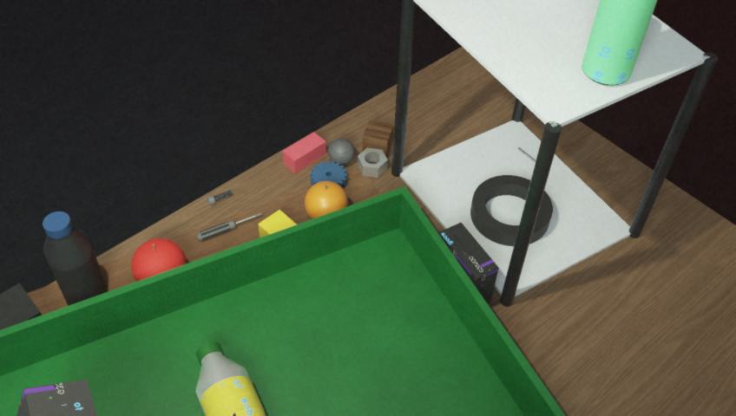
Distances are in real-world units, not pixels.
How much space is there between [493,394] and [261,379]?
0.905 feet

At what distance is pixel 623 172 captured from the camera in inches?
47.53

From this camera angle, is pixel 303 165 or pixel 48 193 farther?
pixel 48 193

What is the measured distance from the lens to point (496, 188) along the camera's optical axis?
3.768ft

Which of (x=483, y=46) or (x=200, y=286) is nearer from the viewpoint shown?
(x=483, y=46)

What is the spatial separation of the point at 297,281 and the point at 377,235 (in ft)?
0.428

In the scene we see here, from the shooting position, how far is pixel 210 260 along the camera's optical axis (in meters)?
0.992

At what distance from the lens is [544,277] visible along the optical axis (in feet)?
3.516

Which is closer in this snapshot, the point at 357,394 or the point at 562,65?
the point at 562,65

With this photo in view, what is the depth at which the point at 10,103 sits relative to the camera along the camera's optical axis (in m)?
2.197

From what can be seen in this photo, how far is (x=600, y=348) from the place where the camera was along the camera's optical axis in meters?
1.009

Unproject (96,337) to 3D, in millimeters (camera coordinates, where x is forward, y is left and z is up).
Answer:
(993, 332, -159)

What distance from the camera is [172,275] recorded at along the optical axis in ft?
3.202

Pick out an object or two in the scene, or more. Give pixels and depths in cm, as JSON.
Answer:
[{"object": "bottle", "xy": [72, 259], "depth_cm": 94.9}]

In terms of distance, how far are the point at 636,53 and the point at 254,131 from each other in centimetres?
143.7

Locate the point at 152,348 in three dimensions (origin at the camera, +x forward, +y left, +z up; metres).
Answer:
(0.992, 0.263, -0.172)

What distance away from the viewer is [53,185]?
200.6 centimetres

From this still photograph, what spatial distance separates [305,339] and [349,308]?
7.0 cm
